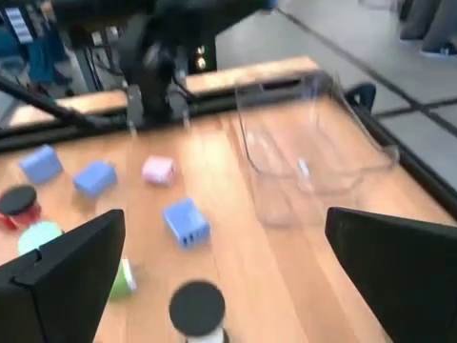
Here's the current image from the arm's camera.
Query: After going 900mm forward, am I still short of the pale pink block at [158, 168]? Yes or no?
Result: no
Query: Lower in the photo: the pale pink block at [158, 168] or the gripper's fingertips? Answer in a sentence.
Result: In the photo, the gripper's fingertips appear lower than the pale pink block at [158, 168].
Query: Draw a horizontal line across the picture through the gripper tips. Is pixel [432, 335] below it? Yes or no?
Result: Yes.
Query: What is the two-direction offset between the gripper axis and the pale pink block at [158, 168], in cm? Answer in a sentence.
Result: The in-plane displacement from the gripper axis to the pale pink block at [158, 168] amounts to 8.0cm left and 11.8cm down.
